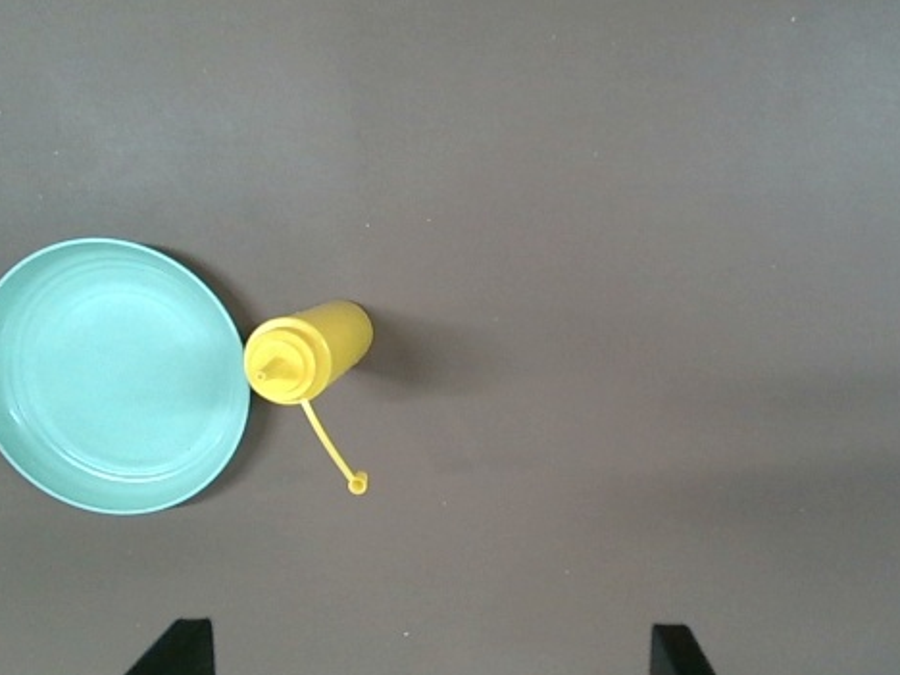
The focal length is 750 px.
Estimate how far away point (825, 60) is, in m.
0.493
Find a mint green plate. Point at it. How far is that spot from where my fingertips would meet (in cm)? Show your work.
Where the fingertips would meet: at (438, 639), depth ≈ 16.4 cm
Mint green plate: at (108, 379), depth ≈ 54.0 cm
Forward = object depth - fingertip depth = 54.0 - 16.4 = 37.6 cm
Right of the fingertips ≈ -26.5 cm
Down from the fingertips ≈ -5.2 cm
Straight-line distance = √(forward² + right² + down²) = √(37.6² + (-26.5)² + (-5.2)²) = 46.3 cm
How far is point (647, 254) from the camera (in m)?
0.519
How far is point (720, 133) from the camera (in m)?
0.504
